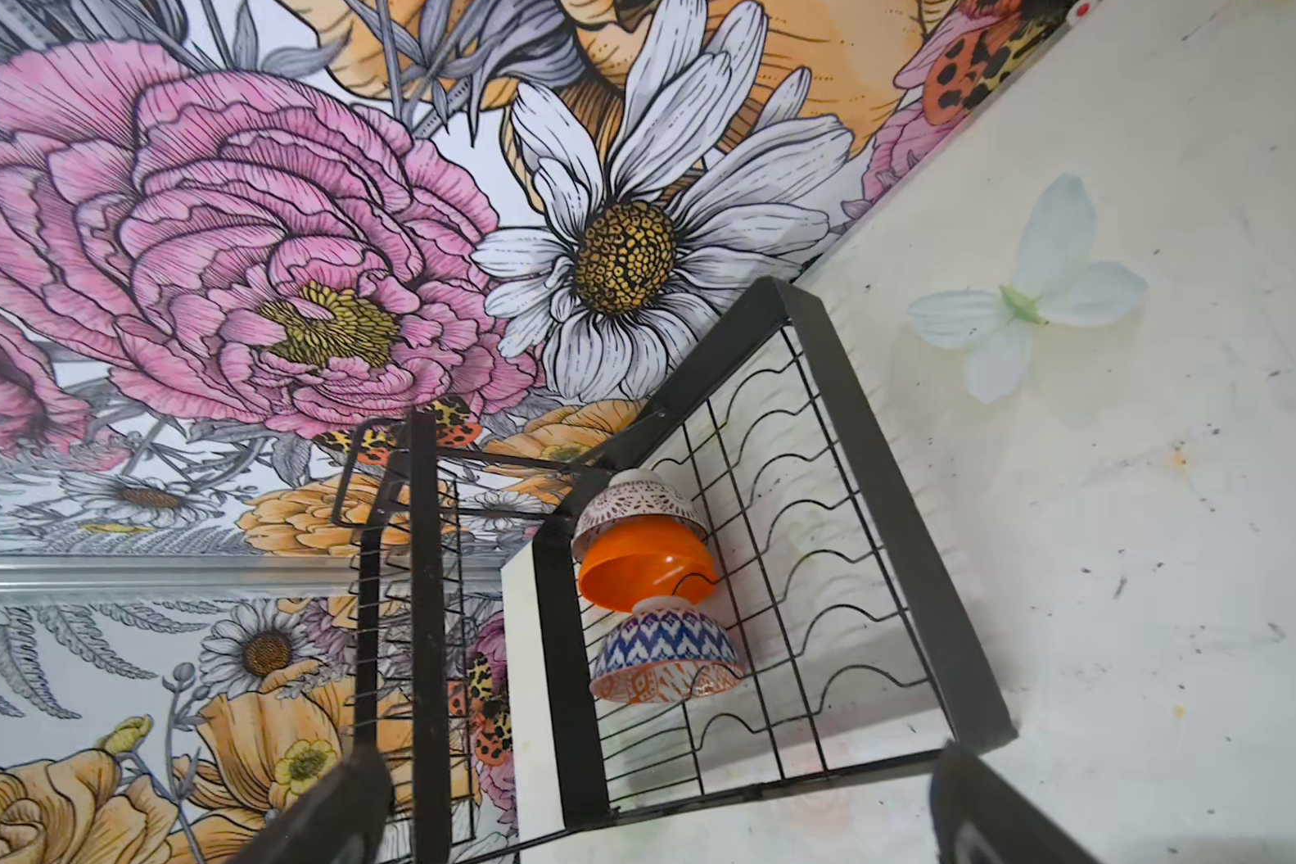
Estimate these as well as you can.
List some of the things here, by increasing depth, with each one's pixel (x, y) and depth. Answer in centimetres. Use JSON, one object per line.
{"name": "blue white patterned bowl", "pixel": [668, 649], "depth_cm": 37.3}
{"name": "white patterned bowl", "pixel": [634, 493], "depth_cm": 43.1}
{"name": "orange bowl", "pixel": [635, 560], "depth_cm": 46.5}

